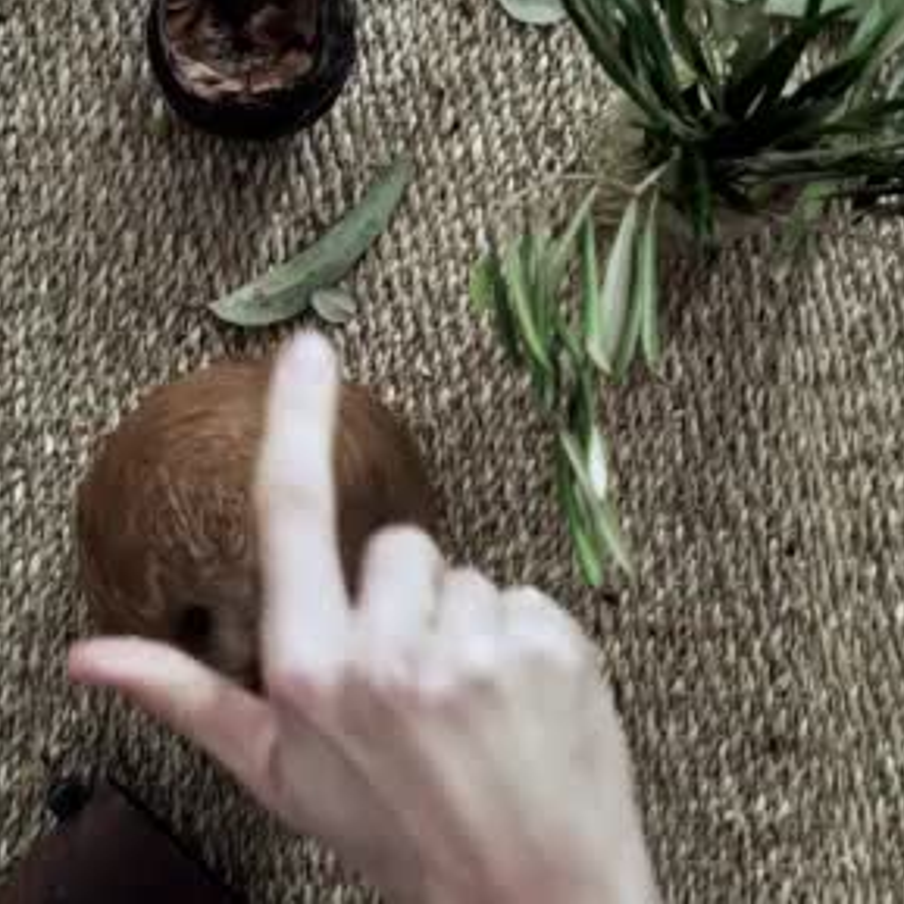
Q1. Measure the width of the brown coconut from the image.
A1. Width-wise, the brown coconut comes in at 10.1 centimeters.

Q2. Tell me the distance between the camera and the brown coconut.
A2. The range from the camera to the brown coconut is 78.4 centimeters.

